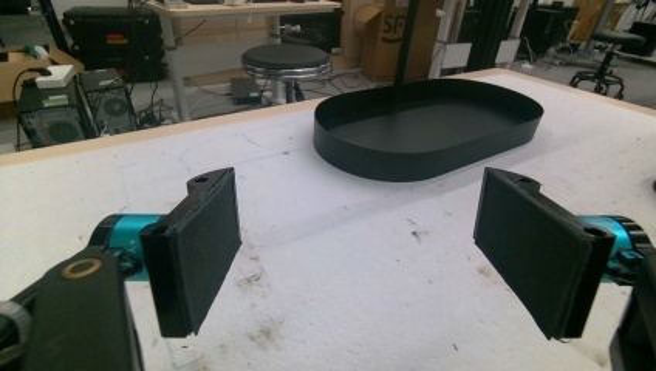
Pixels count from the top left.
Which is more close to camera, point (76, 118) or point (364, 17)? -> Point (76, 118).
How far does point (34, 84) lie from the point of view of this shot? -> 124.2 cm.
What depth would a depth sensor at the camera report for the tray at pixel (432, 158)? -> 29.7 cm.
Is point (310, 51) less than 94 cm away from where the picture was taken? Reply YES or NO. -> NO.
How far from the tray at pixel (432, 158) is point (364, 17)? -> 261.9 cm.
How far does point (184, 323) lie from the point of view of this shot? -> 7.2 cm.
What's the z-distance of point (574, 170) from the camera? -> 33.5 cm.
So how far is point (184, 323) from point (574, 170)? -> 38.6 cm.
